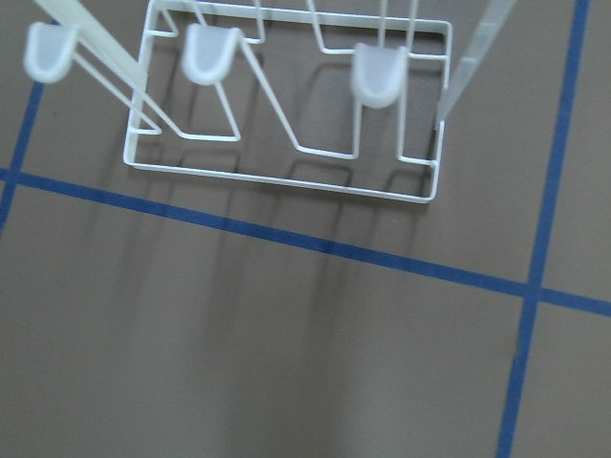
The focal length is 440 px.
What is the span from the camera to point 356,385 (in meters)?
0.310

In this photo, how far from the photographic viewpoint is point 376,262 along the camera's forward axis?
31.8 cm

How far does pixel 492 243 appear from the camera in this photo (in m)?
0.313

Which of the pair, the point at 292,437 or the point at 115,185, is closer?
the point at 292,437

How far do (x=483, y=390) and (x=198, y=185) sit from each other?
25.2 centimetres

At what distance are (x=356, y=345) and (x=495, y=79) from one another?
0.721 ft

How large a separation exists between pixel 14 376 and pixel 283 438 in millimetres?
208

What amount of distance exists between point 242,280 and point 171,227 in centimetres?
6.8

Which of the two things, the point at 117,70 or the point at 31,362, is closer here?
the point at 117,70

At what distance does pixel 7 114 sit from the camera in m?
0.355

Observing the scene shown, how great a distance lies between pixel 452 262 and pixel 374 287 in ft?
0.191

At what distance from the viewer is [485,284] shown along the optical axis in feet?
1.017

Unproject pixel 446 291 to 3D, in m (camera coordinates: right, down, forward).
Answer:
(0.099, 0.045, 0.312)

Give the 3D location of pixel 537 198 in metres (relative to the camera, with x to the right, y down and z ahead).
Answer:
(0.164, -0.020, 0.313)

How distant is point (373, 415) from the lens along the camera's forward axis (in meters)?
0.307

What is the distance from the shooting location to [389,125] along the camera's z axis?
12.89 inches

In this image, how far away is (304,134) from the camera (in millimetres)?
332

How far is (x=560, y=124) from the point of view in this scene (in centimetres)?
31.7

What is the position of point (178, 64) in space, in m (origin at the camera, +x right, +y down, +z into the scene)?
(-0.100, -0.128, 0.344)

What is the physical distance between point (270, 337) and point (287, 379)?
0.104 ft
